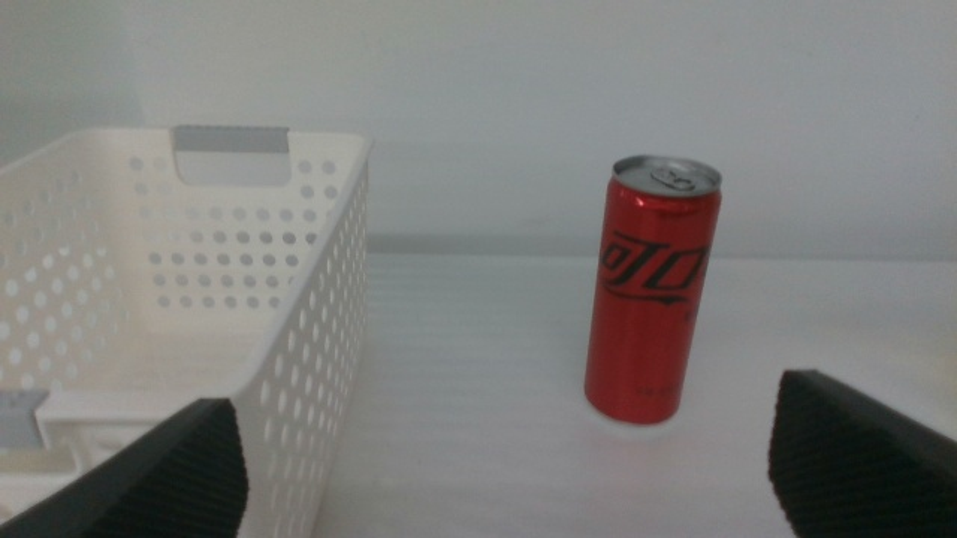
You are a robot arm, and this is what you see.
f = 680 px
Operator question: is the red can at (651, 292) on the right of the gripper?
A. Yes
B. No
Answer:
A
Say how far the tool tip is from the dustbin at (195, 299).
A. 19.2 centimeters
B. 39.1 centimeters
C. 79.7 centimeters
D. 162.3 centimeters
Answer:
B
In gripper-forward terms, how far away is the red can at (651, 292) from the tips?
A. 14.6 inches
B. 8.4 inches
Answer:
B
